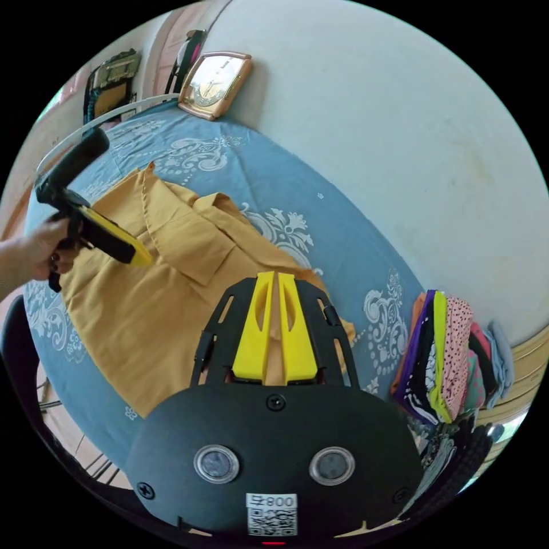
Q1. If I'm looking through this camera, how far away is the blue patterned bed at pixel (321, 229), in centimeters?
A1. 49cm

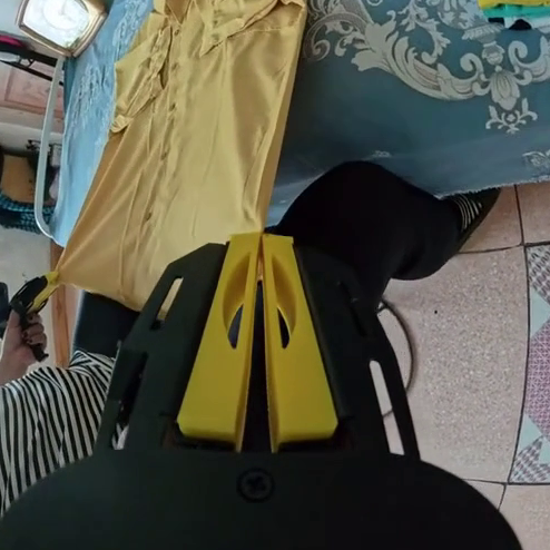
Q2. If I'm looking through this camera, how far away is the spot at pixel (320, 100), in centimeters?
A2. 39cm

